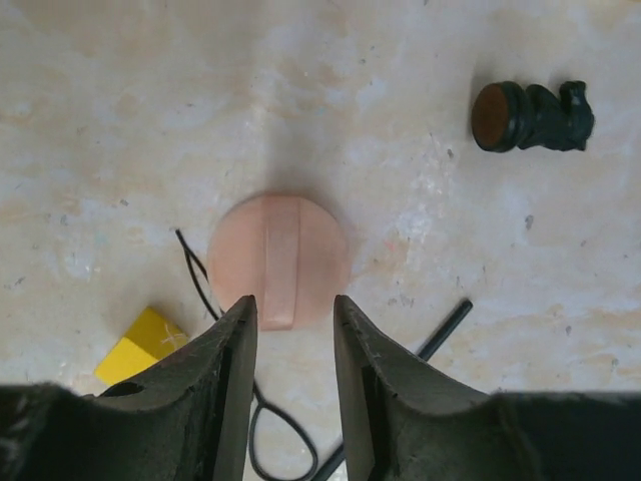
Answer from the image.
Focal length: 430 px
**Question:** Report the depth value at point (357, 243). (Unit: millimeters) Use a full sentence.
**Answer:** Point (357, 243) is at a depth of 182 mm.

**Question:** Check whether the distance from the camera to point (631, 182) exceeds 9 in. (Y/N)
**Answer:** N

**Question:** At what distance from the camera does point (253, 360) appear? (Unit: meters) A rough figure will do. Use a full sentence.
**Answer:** Relative to the camera, point (253, 360) sits at a depth of 0.13 m.

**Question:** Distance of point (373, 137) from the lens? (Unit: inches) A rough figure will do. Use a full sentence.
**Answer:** The camera sees point (373, 137) at a depth of 7 in.

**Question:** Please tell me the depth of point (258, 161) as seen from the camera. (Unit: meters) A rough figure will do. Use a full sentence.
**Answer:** From where the picture was taken, point (258, 161) is about 0.17 m away.

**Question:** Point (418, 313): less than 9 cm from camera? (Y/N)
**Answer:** N

